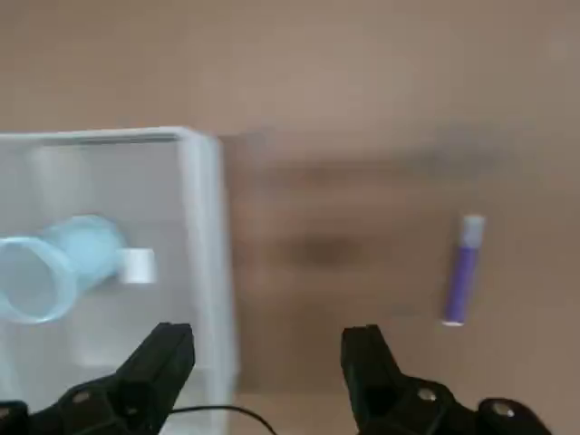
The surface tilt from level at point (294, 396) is 0 degrees.
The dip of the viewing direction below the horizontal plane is 75 degrees.
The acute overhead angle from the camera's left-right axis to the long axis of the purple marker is 86 degrees.
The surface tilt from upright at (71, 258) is 5 degrees.
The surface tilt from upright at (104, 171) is 90 degrees.
